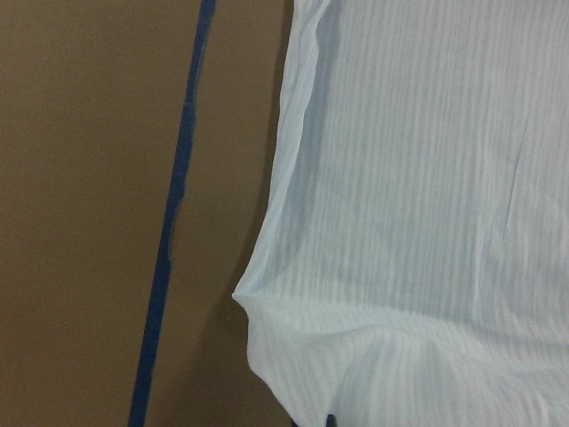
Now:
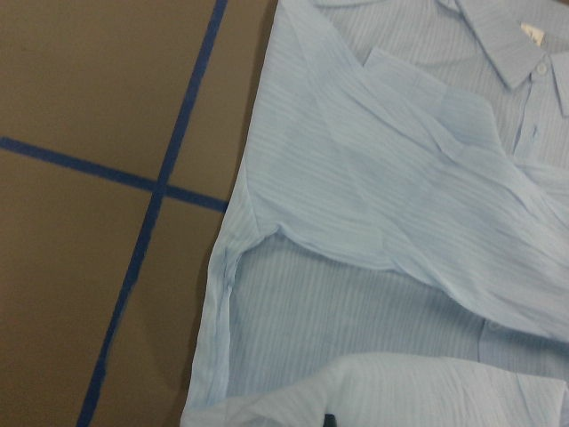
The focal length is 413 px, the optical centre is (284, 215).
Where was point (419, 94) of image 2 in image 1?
out of view
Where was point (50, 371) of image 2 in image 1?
[129, 128]
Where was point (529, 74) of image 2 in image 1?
out of view
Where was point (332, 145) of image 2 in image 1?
out of view
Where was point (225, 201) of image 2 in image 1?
out of view
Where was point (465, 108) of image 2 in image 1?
out of view
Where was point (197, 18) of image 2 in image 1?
out of view
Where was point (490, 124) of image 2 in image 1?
out of view
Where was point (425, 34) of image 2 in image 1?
out of view
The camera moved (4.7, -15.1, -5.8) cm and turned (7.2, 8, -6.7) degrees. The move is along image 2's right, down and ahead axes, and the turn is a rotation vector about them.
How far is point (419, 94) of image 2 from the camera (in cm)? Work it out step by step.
Same point in image 1: out of view, so can't triangulate
Depth ≈ 38.7 cm
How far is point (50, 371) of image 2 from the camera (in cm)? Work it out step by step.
Same point in image 1: (129, 128)
Lens distortion: small
Without the rotation = (129, 128) rotated by (-7.2, -8, 6.7) degrees = (72, 156)
Shift in y = 156 - 371 = -215 px
Pixels from centre = 156 - 215 = -59 px
Depth = (focal length * move down - pixels from centre * move ahead) / shift = (413 * (-15.1) - (-59) * (-5.8)) / (-215) = (-6236.3 - 342.2) / (-215) = -6578.5 / (-215) = 30.6 cm
